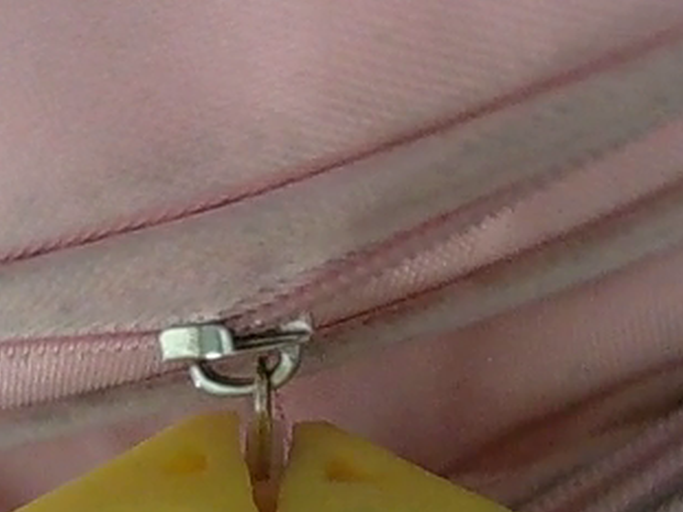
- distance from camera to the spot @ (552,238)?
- 107 millimetres.
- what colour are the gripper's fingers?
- the gripper's fingers are yellow.
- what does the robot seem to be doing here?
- pulling a zipper
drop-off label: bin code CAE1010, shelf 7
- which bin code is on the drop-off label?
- the bin code is CAE1010.
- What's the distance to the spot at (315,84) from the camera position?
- 98 millimetres.
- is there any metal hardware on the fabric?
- yes, there is
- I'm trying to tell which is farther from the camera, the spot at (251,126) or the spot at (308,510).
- The spot at (251,126).
